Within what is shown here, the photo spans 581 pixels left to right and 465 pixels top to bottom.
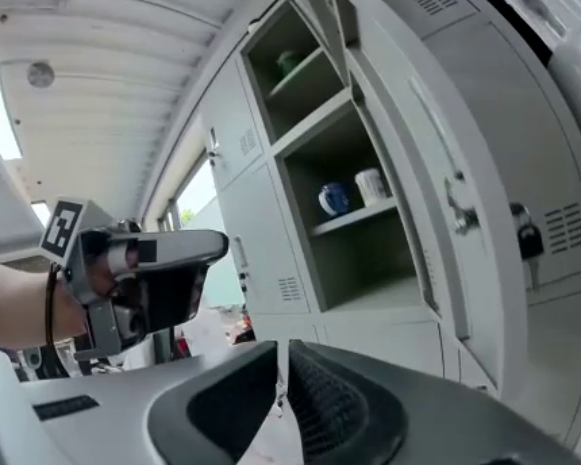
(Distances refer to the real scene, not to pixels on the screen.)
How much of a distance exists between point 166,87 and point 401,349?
241.9 centimetres

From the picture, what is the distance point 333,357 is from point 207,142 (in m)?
0.86

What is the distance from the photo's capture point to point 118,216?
136.22 inches

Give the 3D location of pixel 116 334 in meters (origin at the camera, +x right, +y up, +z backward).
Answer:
(-0.170, -0.099, -0.149)

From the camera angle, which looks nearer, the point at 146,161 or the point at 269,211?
the point at 269,211

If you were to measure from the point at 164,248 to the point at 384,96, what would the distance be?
292 mm

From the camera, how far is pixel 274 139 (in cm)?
54.6

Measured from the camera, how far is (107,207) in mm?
2972

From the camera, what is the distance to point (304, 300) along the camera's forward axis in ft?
1.66

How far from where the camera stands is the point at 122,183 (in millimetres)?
2582

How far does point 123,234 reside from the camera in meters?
0.15

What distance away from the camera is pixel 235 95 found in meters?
0.61

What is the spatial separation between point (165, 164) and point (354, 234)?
265.5cm

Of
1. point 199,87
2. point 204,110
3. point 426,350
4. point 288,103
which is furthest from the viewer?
point 199,87

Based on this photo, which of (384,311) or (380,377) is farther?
(384,311)

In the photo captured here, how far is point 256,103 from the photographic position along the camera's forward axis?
0.55 meters

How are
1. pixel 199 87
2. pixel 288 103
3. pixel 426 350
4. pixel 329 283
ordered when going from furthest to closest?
pixel 199 87, pixel 288 103, pixel 329 283, pixel 426 350

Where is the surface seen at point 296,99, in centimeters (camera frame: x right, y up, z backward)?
(2.2, 44.8, -62.3)

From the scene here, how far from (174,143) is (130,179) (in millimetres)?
1229

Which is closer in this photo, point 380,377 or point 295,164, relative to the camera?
point 380,377

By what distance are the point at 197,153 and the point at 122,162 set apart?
3.682 feet

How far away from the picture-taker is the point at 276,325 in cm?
58.9

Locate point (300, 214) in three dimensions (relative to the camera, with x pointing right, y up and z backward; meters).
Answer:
(0.026, 0.047, -0.528)
